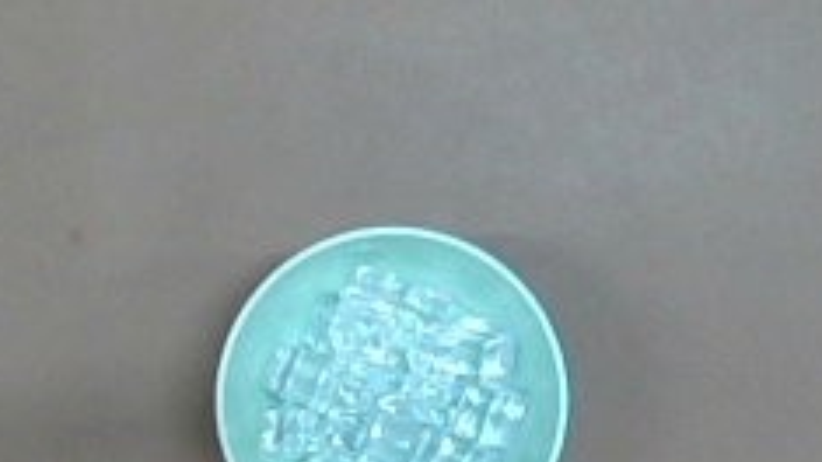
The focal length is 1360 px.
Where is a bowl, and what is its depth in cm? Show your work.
Pixel: (390, 397)
Edges: (215, 402), (568, 402)
Size in the image = 568 - 215 = 353 px
True size: about 13.9 cm
Distance from the camera = focal length * true size / size in the image = 1360 * 13.9 / 353 = 53.6 cm
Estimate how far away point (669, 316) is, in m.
0.568
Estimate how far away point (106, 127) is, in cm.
55.8
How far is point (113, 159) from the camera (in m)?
0.559
